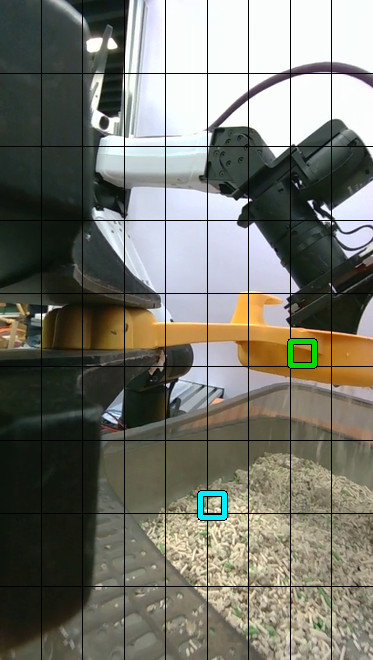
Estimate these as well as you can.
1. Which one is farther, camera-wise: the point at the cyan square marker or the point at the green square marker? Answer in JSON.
{"estimate": "point at the cyan square marker"}
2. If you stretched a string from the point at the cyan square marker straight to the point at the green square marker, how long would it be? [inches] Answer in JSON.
{"estimate_in": 7.3}
